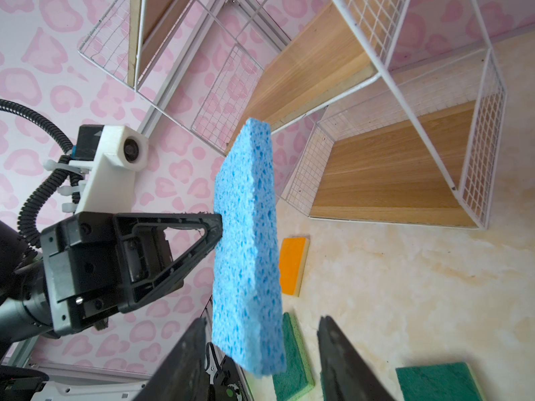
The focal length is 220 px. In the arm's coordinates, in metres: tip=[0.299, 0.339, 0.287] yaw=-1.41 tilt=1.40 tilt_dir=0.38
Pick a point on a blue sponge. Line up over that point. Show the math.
Blue sponge: pixel (247, 302)
Going straight down, the gripper lands at: (260, 330)
Offset right in the picture ≈ -0.006 m
Offset up in the picture ≈ 0.012 m
Picture right, in the arm's axes = (cos(yaw), sin(yaw)) = (cos(-1.41), sin(-1.41)) = (0.160, -0.987)
Picture up, in the arm's axes = (-sin(yaw), cos(yaw)) = (0.987, 0.160)
Move = offset right * picture right + offset up * picture up = -0.006 * (0.160, -0.987) + 0.012 * (0.987, 0.160) = (0.011, 0.008) m
Target = tip + move = (0.299, 0.339) + (0.011, 0.008) = (0.310, 0.347) m
Length of the move = sqrt(0.011^2 + 0.008^2) = 0.014 m
Lined up to begin with (within 0.02 m)? 0.014 < 0.02, so yes
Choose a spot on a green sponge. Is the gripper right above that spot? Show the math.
Green sponge: pixel (446, 382)
Going straight down, the gripper lands at: (260, 330)
Offset right in the picture ≈ -0.019 m (measured in the arm's xy plane; from this camera angle, the point appears right of the landing spot)
Offset up in the picture ≈ 0.014 m (measured in the arm's xy plane; from this camera angle, the point appears below the landing spot)
Picture right, in the arm's axes = (cos(yaw), sin(yaw)) = (cos(-1.41), sin(-1.41)) = (0.160, -0.987)
Picture up, in the arm's axes = (-sin(yaw), cos(yaw)) = (0.987, 0.160)
Move = offset right * picture right + offset up * picture up = -0.019 * (0.160, -0.987) + 0.014 * (0.987, 0.160) = (0.011, 0.021) m
Target = tip + move = (0.299, 0.339) + (0.011, 0.021) = (0.310, 0.360) m
Length of the move = sqrt(0.011^2 + 0.021^2) = 0.024 m
Lined up (within 0.02 m)? 0.024 >= 0.02, so no
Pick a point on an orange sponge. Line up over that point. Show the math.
Orange sponge: pixel (294, 247)
Going straight down, the gripper lands at: (260, 330)
Offset right in the picture ≈ -0.188 m (measured in the arm's xy plane; from this camera angle, the point appears right of the landing spot)
Offset up in the picture ≈ 0.267 m
Picture right, in the arm's axes = (cos(yaw), sin(yaw)) = (cos(-1.41), sin(-1.41)) = (0.160, -0.987)
Picture up, in the arm's axes = (-sin(yaw), cos(yaw)) = (0.987, 0.160)
Move = offset right * picture right + offset up * picture up = -0.188 * (0.160, -0.987) + 0.267 * (0.987, 0.160) = (0.233, 0.228) m
Target = tip + move = (0.299, 0.339) + (0.233, 0.228) = (0.532, 0.567) m
Length of the move = sqrt(0.233^2 + 0.228^2) = 0.326 m
Lined up to begin with (within 0.02 m)? 0.326 >= 0.02, so no
